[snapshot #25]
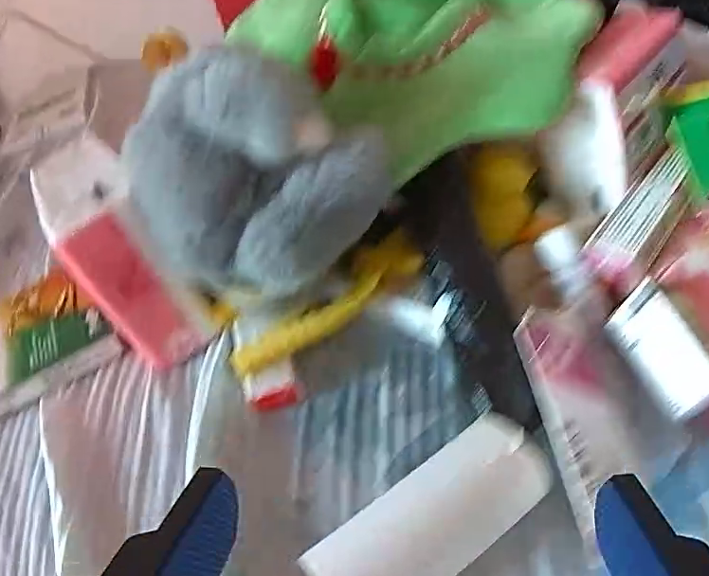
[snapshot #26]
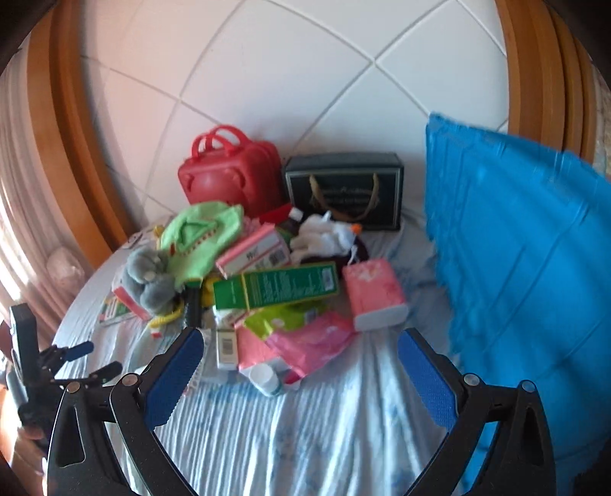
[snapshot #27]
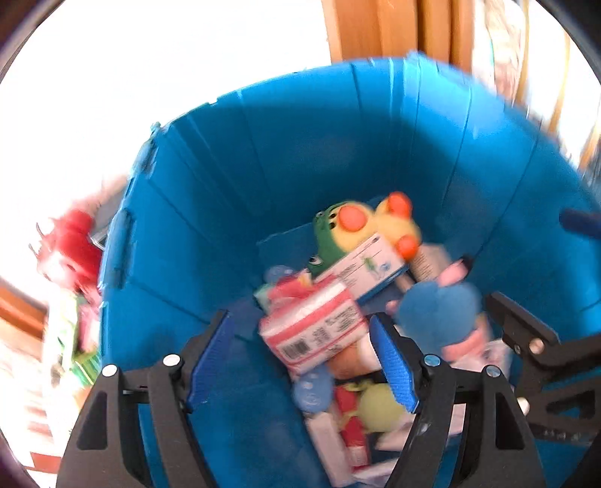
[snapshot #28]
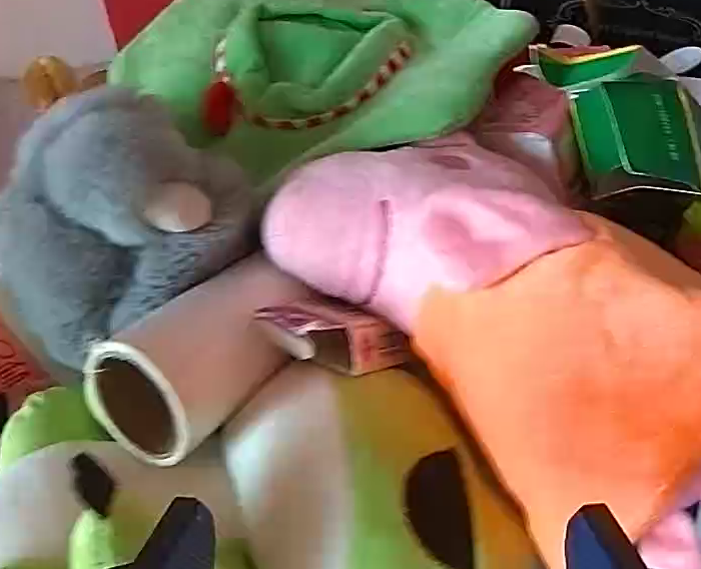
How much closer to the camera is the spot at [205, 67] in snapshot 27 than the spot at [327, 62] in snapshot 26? 4.1 in.
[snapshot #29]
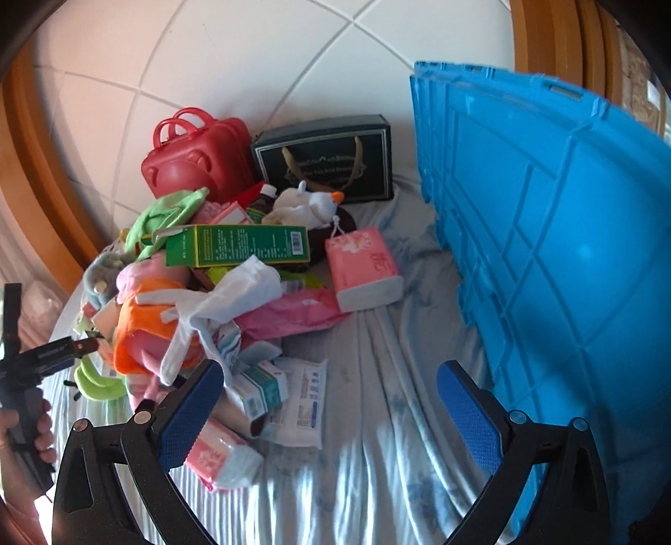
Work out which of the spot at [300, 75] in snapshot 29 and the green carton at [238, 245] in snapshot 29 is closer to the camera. The green carton at [238, 245] in snapshot 29.
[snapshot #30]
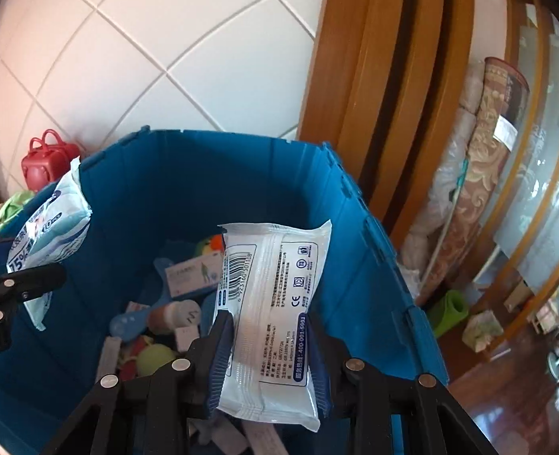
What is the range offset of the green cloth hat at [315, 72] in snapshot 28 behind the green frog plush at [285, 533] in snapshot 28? 4.5 in.
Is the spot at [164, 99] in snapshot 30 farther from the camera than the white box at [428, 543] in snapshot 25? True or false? True.
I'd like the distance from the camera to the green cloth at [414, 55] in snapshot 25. 11.3 in.
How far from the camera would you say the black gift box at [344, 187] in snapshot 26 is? 19.9 in.
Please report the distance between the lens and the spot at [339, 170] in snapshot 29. 19.0 in.
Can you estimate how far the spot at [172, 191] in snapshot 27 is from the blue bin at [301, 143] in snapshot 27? 8.1 in.
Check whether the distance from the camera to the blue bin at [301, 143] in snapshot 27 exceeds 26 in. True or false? False.
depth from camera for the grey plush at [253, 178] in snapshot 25 9.4 in.
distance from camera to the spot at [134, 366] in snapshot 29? 8.6 in.
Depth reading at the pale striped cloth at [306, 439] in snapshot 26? 9.7 in.
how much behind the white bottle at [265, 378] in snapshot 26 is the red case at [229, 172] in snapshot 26 9.0 in.
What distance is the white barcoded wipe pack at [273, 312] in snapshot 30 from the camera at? 4.4 in.
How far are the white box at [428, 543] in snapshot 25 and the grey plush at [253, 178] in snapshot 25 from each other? 6.4 in.
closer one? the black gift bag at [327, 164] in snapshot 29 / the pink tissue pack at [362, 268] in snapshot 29 The pink tissue pack.
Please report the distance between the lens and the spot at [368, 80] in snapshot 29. 19.1 in.
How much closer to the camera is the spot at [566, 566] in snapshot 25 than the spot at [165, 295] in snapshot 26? 6.2 in.
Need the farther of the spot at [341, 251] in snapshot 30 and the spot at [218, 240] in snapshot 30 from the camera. The spot at [218, 240] in snapshot 30.
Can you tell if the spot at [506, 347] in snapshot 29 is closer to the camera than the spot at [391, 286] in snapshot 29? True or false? True.
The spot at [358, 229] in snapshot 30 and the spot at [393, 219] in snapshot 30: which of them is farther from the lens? The spot at [393, 219] in snapshot 30.
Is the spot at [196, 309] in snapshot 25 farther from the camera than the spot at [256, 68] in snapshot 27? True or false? False.
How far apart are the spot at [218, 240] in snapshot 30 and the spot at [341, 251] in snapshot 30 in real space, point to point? 11.2 in.
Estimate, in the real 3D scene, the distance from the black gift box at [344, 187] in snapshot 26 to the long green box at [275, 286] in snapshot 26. 12.0 in.
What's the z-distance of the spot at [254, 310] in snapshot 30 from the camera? 4.4 in.
